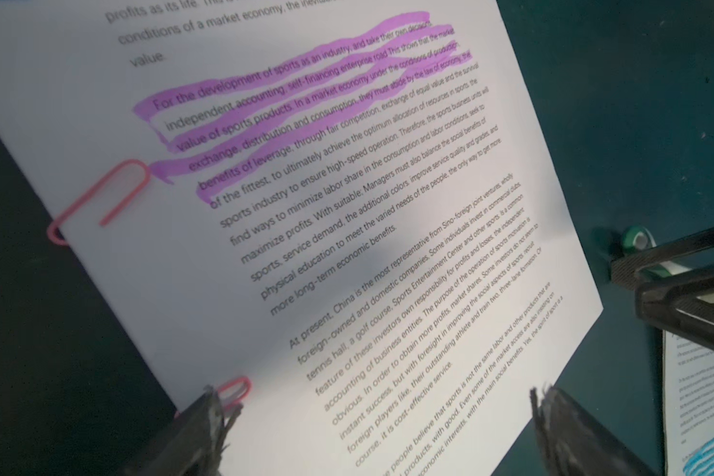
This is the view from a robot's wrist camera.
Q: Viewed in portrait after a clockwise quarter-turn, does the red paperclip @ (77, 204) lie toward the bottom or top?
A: Top
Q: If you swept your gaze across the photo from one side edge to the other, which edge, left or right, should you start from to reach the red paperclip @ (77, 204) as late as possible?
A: Right
